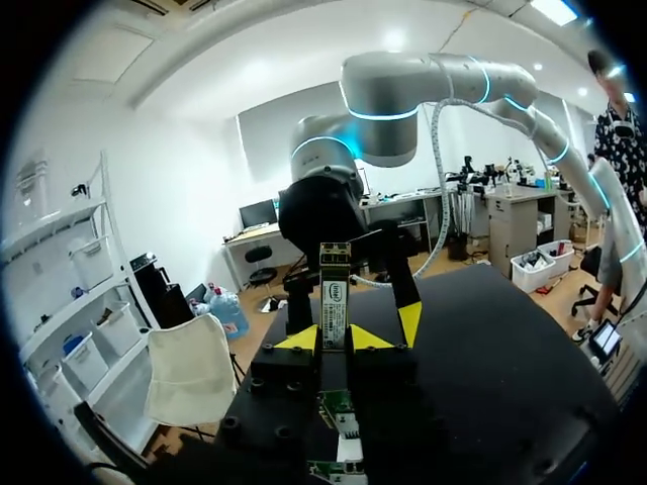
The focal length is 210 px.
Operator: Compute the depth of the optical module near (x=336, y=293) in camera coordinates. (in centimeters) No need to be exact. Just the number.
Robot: 11
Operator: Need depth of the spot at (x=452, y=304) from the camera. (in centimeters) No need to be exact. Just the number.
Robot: 44
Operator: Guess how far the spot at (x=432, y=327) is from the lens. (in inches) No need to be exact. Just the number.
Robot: 16
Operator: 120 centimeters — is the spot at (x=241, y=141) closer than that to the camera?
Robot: no
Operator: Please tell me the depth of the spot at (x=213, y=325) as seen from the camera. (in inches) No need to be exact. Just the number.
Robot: 34
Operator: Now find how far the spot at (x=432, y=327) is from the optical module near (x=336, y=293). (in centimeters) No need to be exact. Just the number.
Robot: 39
